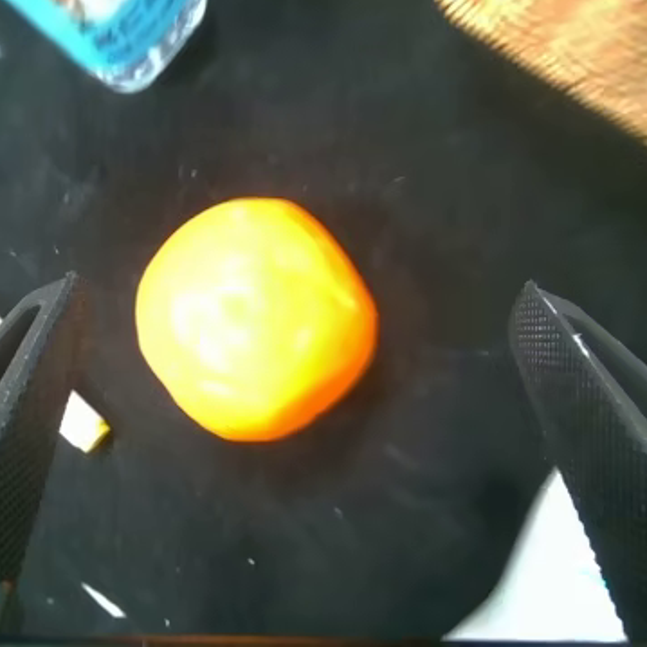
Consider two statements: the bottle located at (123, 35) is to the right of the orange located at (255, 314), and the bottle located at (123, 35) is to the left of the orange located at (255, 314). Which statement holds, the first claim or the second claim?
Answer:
The second claim
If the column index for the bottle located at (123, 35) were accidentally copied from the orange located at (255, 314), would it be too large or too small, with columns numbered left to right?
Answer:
Too large
